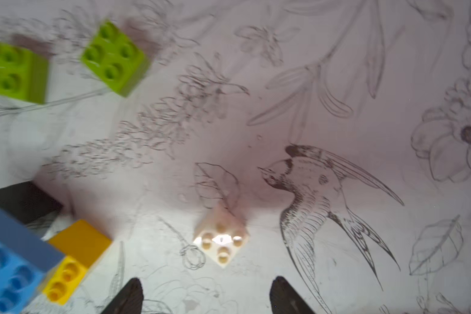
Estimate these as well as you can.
To get the lime brick at (12, 73) to the horizontal middle of the wrist-camera image, which way does it need to be moved sideways?
Right.
After the gripper moves 190 mm in its pointing direction, are the fingertips short of the point level with the lime brick at (12, 73)? Write 1 for yes and 0 for no.
0
